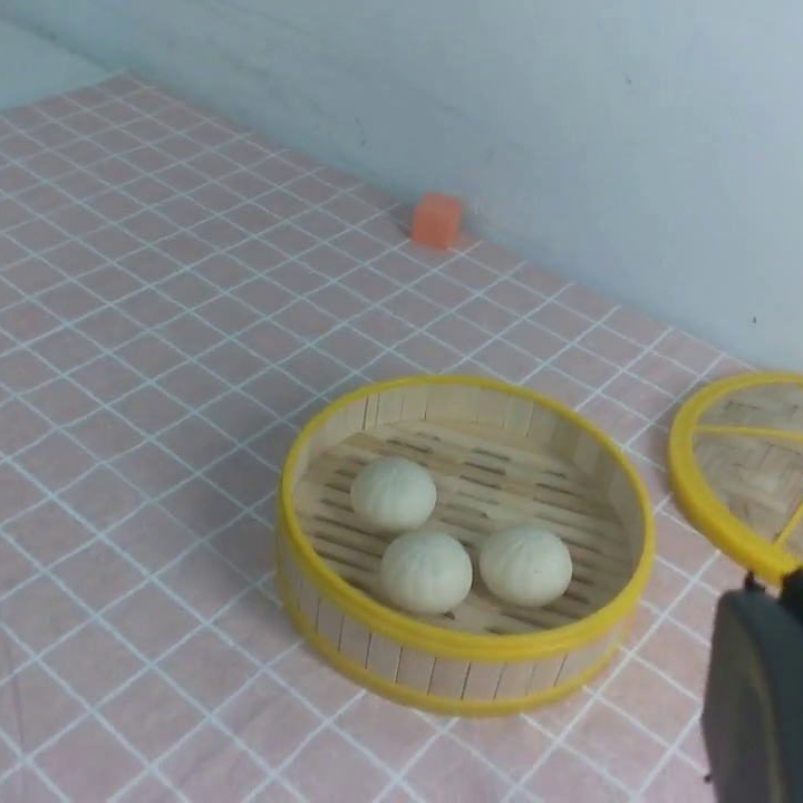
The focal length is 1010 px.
true width of the basket at 491,659: 21.5 cm
depth reading for the basket at 491,659: 52.8 cm
